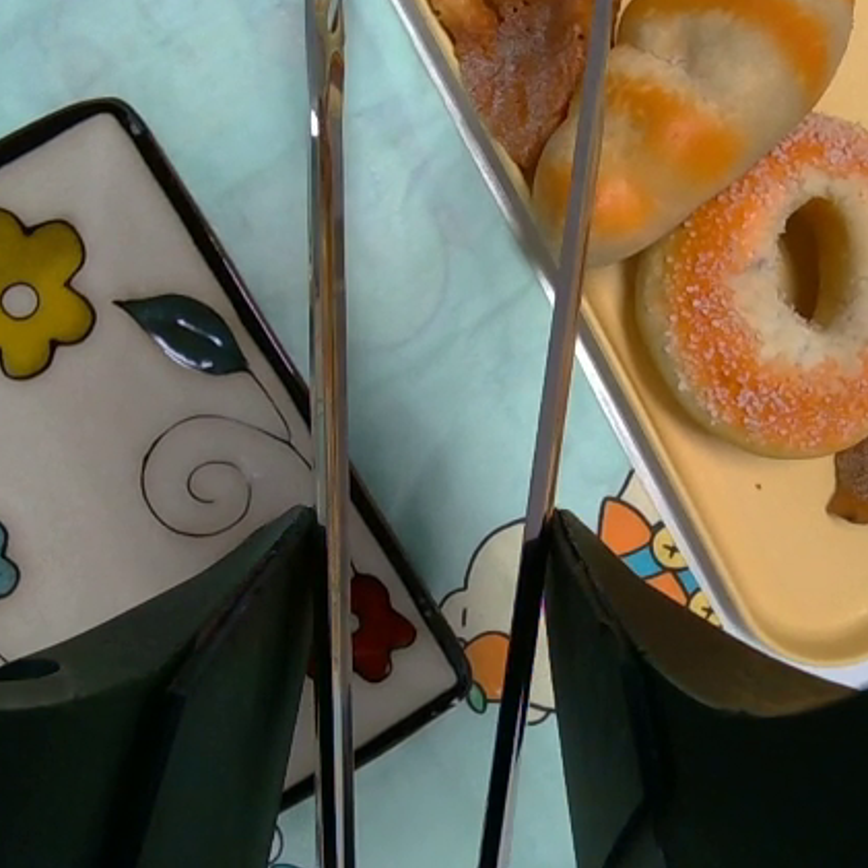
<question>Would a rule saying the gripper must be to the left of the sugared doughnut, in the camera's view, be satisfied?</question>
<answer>yes</answer>
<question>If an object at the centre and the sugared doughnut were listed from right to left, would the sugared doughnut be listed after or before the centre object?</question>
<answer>before</answer>
